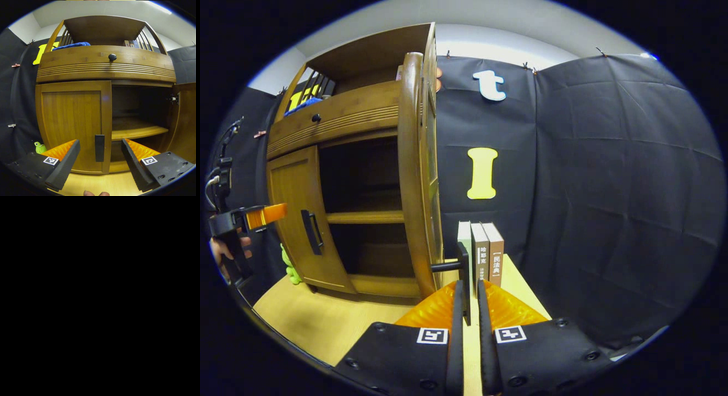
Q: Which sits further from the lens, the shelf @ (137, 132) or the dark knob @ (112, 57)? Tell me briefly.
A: The shelf is the farther one.
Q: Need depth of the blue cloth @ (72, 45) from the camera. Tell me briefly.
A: 31.4 cm from the camera.
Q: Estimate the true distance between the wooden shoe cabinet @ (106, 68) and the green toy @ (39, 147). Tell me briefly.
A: 59.9 cm or so.
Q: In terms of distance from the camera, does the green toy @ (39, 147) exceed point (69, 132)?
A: Yes.
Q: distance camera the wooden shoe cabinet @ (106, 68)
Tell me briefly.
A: Somewhere near 26.0 cm.
